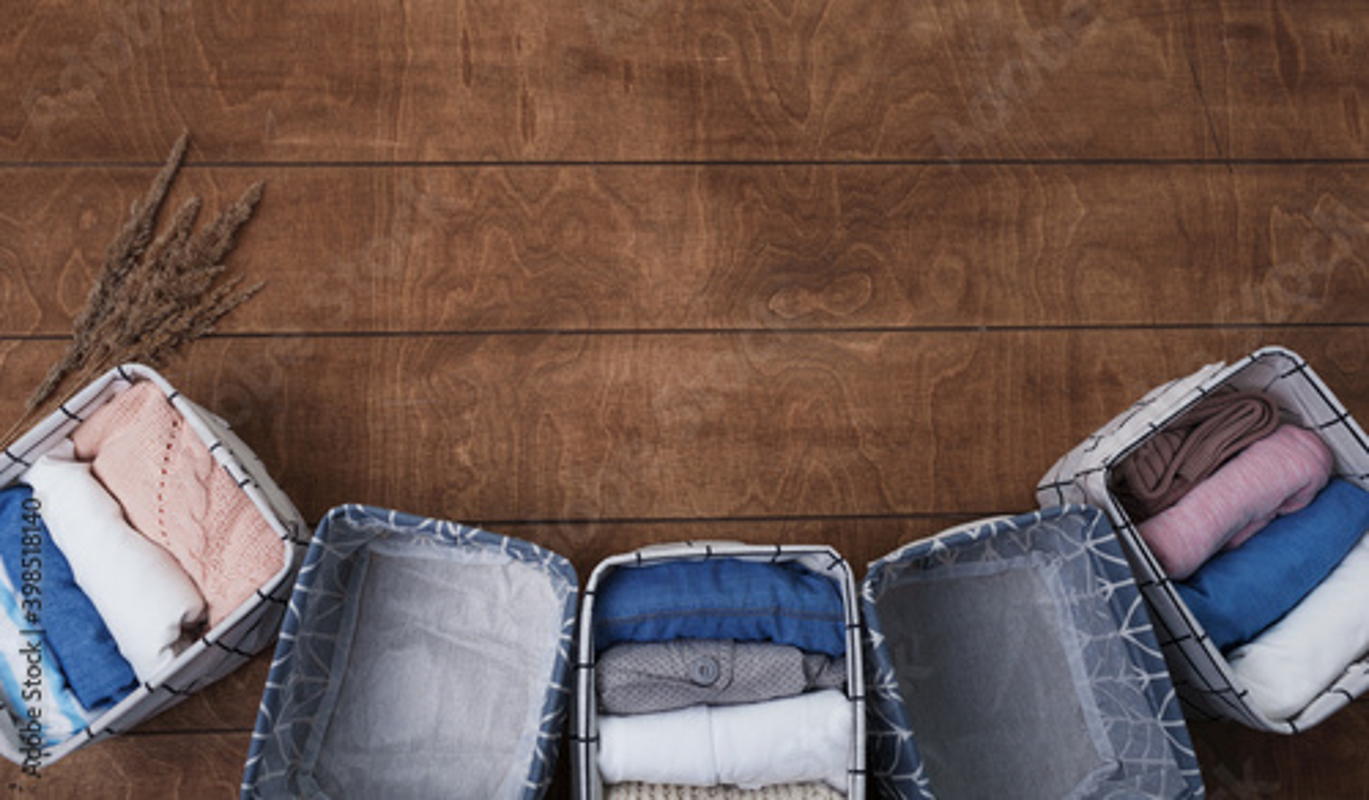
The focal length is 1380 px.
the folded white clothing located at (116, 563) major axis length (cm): 18.1
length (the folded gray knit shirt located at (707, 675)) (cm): 18.4
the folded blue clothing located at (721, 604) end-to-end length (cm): 18.6
